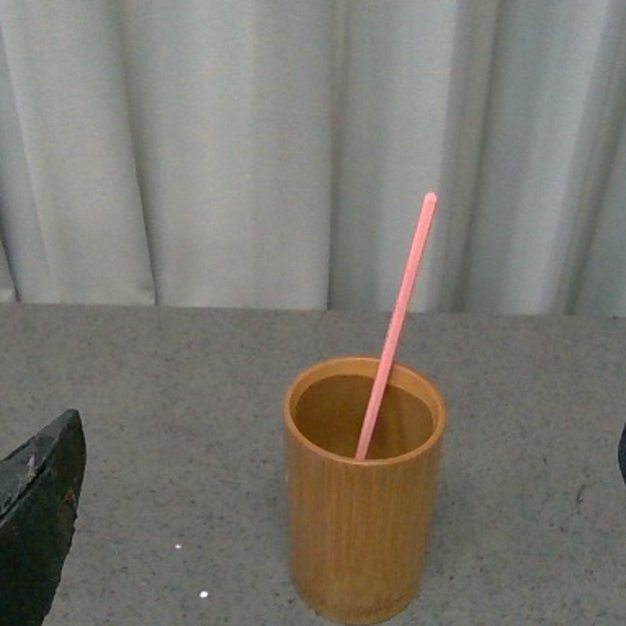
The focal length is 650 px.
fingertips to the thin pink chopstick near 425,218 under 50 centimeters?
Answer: yep
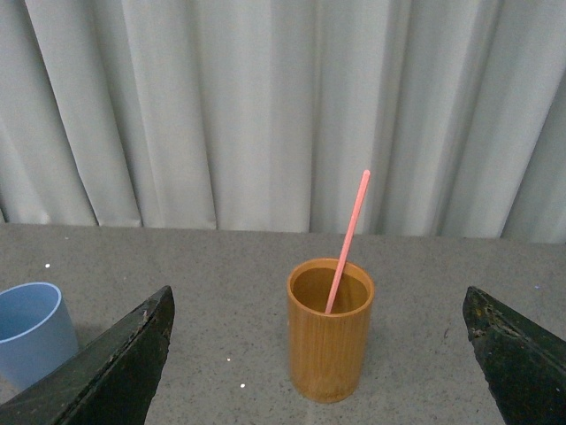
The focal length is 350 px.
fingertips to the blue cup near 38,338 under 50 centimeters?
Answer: yep
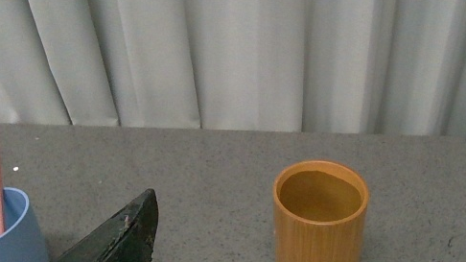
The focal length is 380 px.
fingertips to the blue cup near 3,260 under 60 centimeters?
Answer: yep
